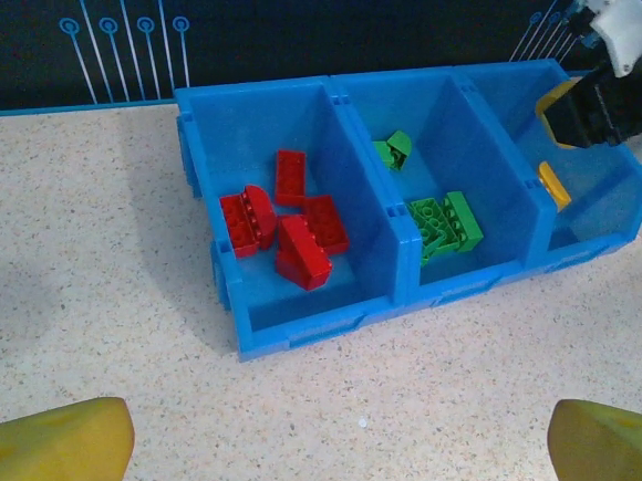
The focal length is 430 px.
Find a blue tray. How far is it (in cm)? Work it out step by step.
Location: (468, 118)
Edges: (390, 71), (452, 300)
Size in pixels = √((452 − 390)² + (300 − 71)²) = 237 px
Actual size ≈ 24.9 cm
Depth = focal length × actual size / size in pixels = 430 × 24.9 / 237 = 45.2 cm
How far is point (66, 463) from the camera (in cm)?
7.3
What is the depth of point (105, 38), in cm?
46.1
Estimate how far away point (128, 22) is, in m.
0.456
